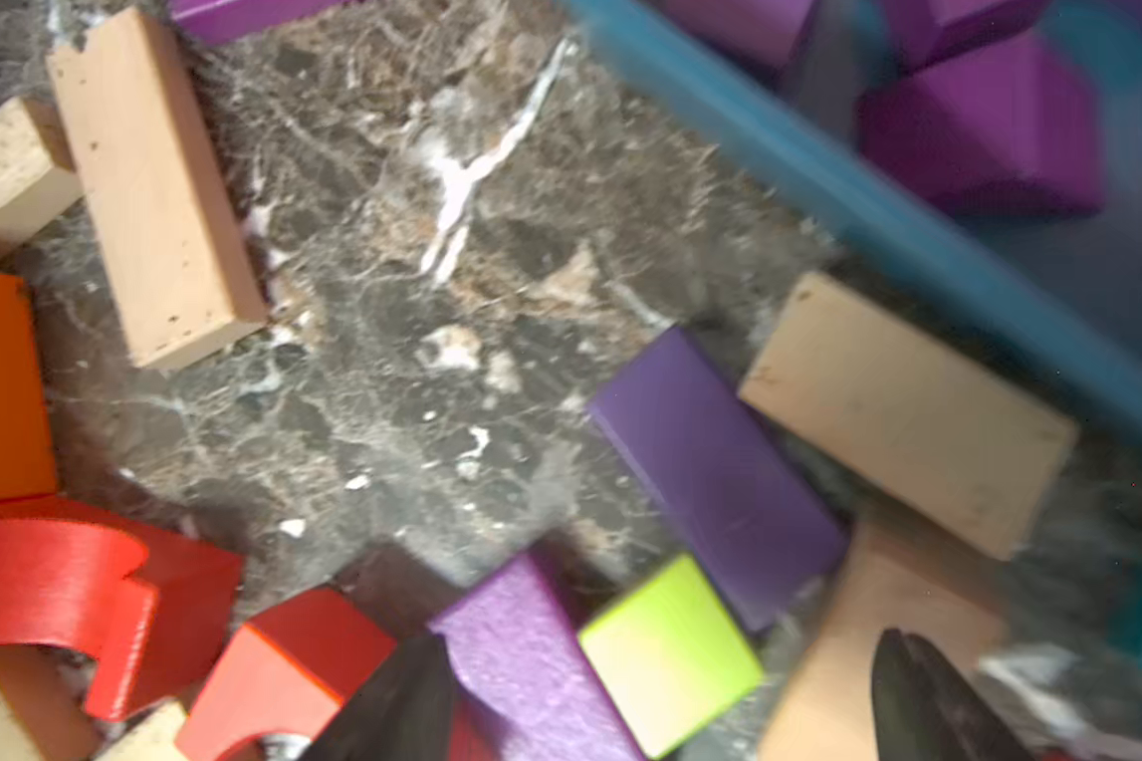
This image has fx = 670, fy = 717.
Operator: What would you say the width of the lime cube is?
[A] 1.6 centimetres [B] 3.1 centimetres
Robot: B
